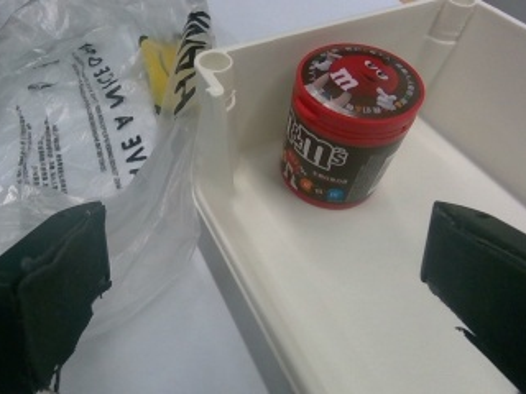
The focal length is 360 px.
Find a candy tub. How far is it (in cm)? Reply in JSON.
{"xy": [347, 123], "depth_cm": 16.6}
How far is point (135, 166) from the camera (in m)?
0.239
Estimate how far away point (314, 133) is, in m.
0.181
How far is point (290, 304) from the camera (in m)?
0.186
